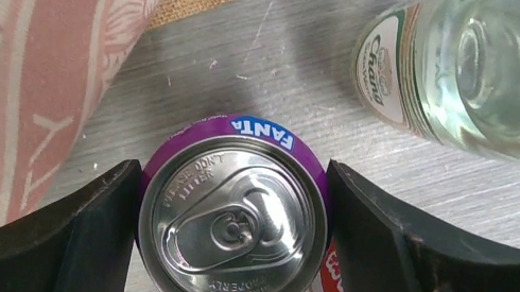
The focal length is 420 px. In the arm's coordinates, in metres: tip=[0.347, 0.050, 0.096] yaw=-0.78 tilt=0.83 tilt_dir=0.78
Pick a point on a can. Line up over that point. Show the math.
Can: at (229, 228)
Spot straight below the gripper: (233, 171)
Gap right in the image ~ -0.001 m
Gap up in the image ~ -0.013 m
Image right, in the arm's axes = (cos(yaw), sin(yaw)) = (cos(-0.78), sin(-0.78)) = (0.711, -0.703)
Image up, in the arm's axes = (-sin(yaw), cos(yaw)) = (0.703, 0.711)
Move = gap right * image right + gap up * image up = -0.001 * (0.711, -0.703) + (-0.013) * (0.703, 0.711) = (-0.010, -0.009) m
Target = tip + move = (0.347, 0.050) + (-0.010, -0.009) = (0.337, 0.041) m
Length of the move = sqrt((-0.010)**2 + (-0.009)**2) = 0.013 m
Lined up before the move (within 0.02 m)? 0.013 < 0.02, so yes
